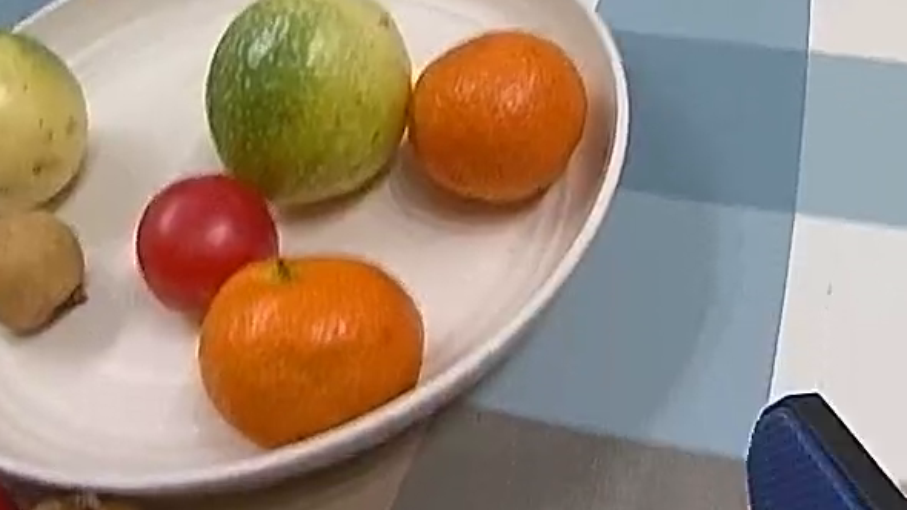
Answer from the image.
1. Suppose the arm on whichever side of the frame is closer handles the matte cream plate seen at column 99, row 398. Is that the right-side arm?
no
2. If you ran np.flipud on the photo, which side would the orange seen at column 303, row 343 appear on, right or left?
left
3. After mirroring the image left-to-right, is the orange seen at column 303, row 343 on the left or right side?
right
